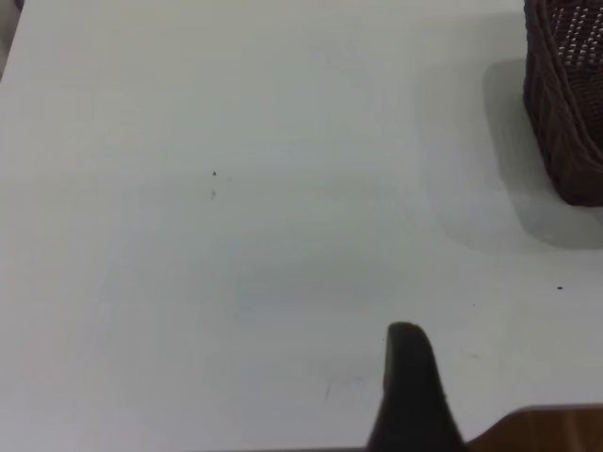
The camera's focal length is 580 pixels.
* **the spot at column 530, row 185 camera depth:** 19.7 inches
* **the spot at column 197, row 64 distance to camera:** 22.5 inches
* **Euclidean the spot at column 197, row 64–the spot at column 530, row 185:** 13.1 inches
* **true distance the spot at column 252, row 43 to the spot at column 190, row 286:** 10.4 inches
